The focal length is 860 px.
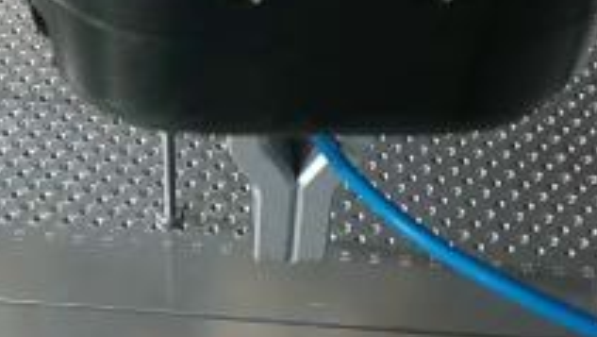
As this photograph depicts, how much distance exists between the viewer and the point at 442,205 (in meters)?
0.621

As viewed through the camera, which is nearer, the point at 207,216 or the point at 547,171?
the point at 207,216

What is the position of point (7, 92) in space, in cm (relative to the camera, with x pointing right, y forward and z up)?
(-22.8, 65.9, 6.0)

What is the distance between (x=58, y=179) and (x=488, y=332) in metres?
0.310

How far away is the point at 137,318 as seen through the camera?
532mm

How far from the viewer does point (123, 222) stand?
0.583 meters

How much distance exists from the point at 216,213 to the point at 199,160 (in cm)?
5.3

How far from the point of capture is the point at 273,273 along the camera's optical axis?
1.858 feet

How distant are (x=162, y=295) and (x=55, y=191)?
119mm

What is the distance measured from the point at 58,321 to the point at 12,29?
0.978 feet

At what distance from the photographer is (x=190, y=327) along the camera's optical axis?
53.1 cm

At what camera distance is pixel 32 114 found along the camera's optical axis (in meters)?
0.645

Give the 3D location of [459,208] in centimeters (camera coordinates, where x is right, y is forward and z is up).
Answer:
(11.4, 62.1, -2.8)

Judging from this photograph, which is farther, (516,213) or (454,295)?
(516,213)

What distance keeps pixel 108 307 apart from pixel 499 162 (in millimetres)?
308

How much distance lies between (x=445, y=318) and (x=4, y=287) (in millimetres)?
283

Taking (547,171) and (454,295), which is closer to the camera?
(454,295)

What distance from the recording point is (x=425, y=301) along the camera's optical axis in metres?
0.562

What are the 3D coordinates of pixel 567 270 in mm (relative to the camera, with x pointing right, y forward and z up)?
(178, 590, -68)

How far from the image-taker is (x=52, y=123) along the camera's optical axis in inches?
25.24

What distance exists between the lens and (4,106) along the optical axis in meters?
0.649
